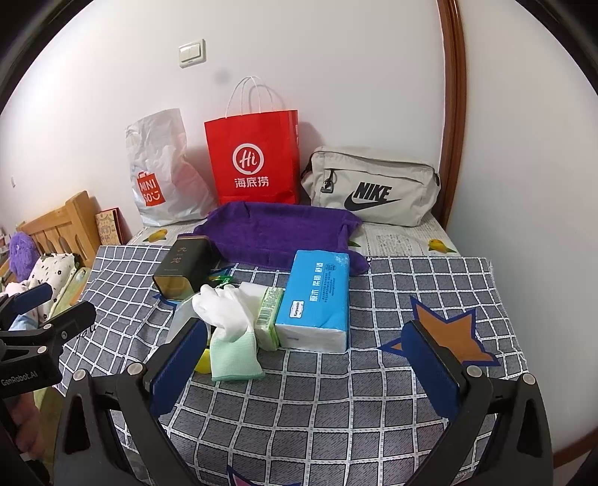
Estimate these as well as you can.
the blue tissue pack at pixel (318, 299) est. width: 0.087 m
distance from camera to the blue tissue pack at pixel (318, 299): 0.293 m
